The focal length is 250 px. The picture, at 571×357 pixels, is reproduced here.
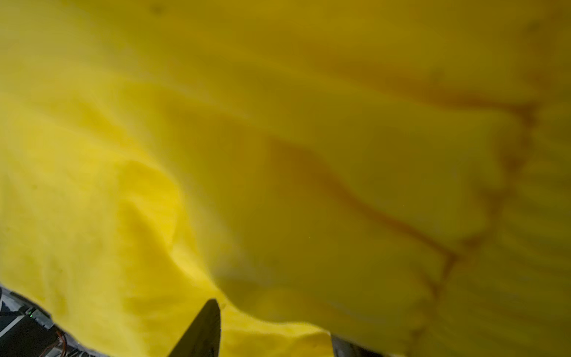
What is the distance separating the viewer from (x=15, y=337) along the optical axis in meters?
0.34

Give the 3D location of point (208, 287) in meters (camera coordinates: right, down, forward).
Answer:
(-0.038, 0.050, 0.121)

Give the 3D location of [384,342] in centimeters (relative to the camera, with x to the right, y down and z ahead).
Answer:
(2.9, 4.5, 7.5)

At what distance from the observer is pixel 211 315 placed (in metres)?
0.08

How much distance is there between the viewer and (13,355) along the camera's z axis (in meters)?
0.33

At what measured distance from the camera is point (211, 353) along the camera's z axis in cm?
8.0

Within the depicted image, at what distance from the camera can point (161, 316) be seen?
127mm

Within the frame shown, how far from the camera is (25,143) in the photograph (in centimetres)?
9.4

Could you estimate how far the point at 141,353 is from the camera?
5.39 inches

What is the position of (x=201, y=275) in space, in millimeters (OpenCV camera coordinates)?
(-40, 43, 116)

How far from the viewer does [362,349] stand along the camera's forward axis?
7.0 centimetres

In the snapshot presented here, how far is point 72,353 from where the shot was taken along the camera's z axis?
0.39 m
